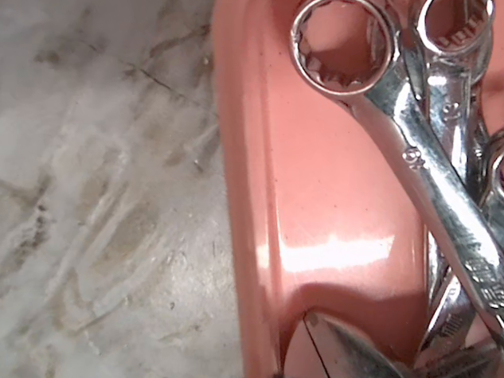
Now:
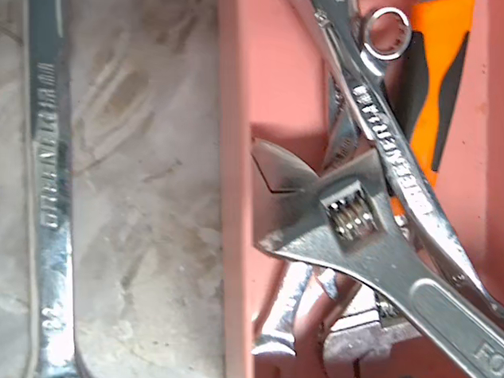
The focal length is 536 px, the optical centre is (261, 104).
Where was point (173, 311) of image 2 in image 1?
out of view
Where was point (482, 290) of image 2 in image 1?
out of view
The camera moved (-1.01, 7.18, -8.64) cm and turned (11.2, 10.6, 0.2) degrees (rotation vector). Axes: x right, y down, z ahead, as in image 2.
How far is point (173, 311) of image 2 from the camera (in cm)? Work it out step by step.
Match in image 1: out of view, so can't triangulate
Depth ~ 24.0 cm
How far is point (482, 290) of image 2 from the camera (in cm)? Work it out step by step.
Match in image 1: out of view, so can't triangulate
Depth ~ 23.8 cm
